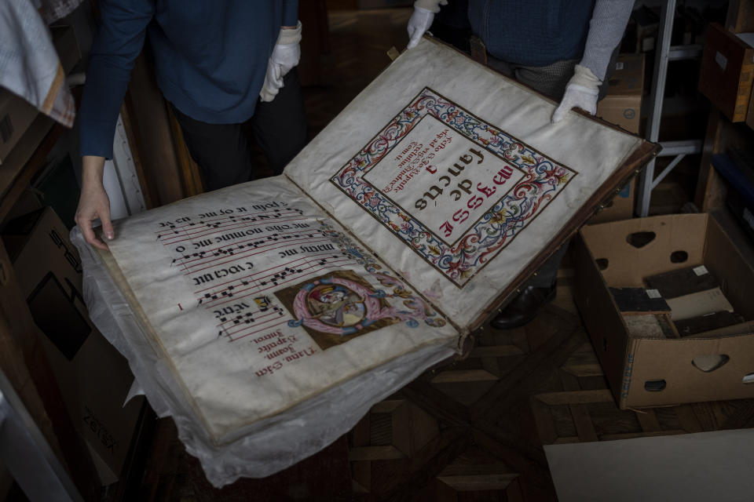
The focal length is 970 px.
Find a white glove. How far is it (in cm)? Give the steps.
Location: (281, 61)
Opposite edges: (265, 100), (298, 21)
Apparent size = √((298 − 265)² + (100 − 21)²) = 86 px
True size ≈ 20.2 cm
Depth = focal length × true size ÷ apparent size = 970 × 20.2 ÷ 86 = 227.8 cm
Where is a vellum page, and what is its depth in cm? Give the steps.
Location: (455, 173)
Opposite edges: (291, 164), (605, 180)
Apparent size = √((605 − 291)² + (180 − 164)²) = 314 px
True size ≈ 66.7 cm
Depth = focal length × true size ÷ apparent size = 970 × 66.7 ÷ 314 = 206.0 cm
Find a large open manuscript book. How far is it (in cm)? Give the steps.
Location: (349, 258)
Opposite edges: (141, 383), (585, 117)
Apparent size = √((585 − 141)² + (383 − 117)²) = 518 px
True size ≈ 103.2 cm
Depth = focal length × true size ÷ apparent size = 970 × 103.2 ÷ 518 = 193.3 cm
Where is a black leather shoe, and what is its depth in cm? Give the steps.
Location: (524, 307)
Opposite edges: (493, 327), (556, 285)
Apparent size = √((556 − 493)² + (327 − 285)²) = 76 px
True size ≈ 21.0 cm
Depth = focal length × true size ÷ apparent size = 970 × 21.0 ÷ 76 = 268.0 cm
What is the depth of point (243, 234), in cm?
198.8
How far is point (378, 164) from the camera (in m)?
2.14
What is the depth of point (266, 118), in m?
2.38
